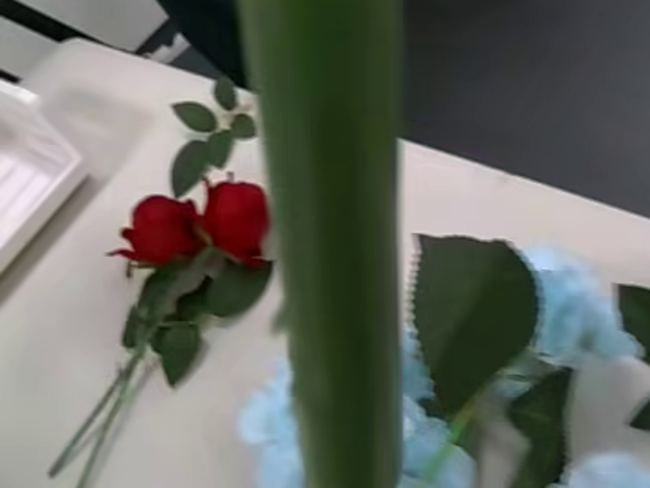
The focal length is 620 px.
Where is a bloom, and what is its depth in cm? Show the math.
Location: (156, 230)
Endpoints: (133, 225), (201, 240)
Apparent span = √((201 - 133)² + (240 - 225)²) = 70 px
True span ≈ 6.0 cm
Distance = focal length × true span / apparent span = 620 × 6.0 / 70 = 53.1 cm
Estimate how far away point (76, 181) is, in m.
0.742
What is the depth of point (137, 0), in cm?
242.2
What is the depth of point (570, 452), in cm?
38.6
